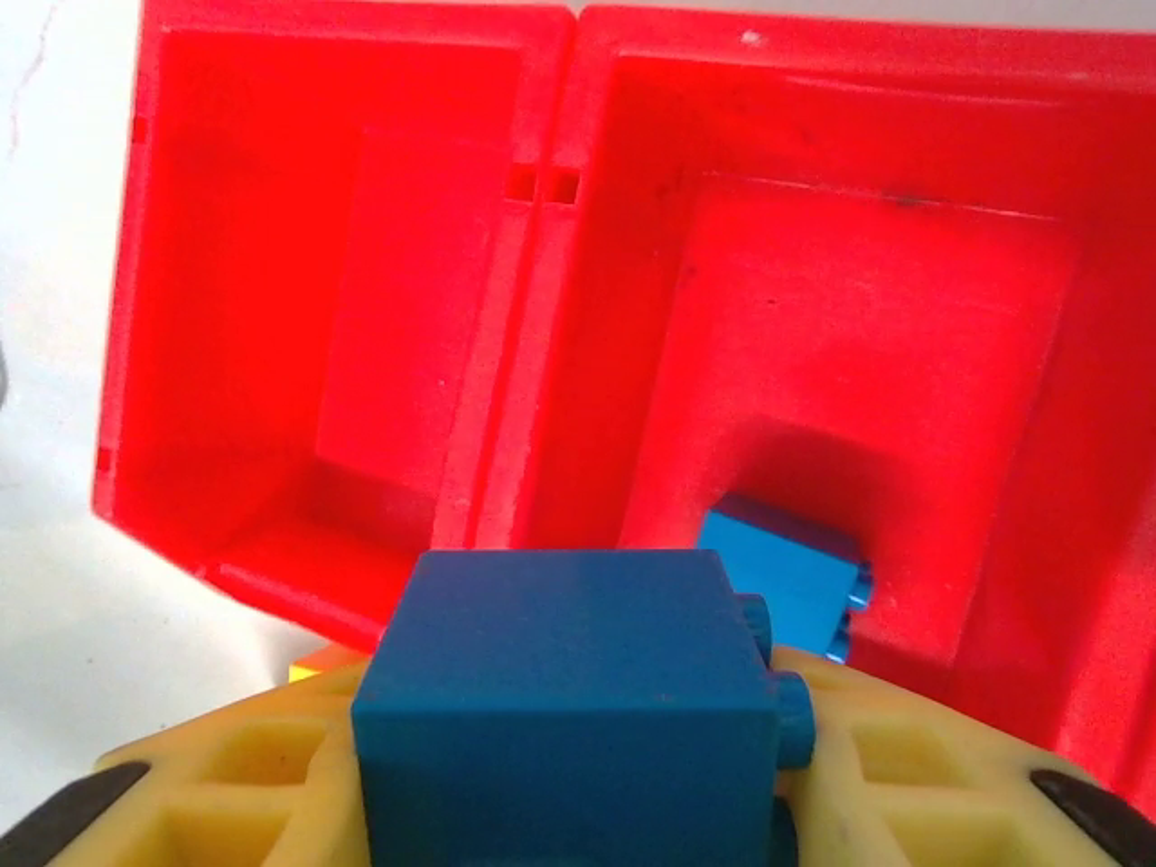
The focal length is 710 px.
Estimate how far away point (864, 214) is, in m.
0.19
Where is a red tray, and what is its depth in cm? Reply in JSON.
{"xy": [403, 374], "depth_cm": 25.1}
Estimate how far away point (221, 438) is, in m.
0.22
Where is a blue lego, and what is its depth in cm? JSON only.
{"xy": [564, 705], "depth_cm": 6.0}
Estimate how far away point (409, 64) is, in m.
0.17
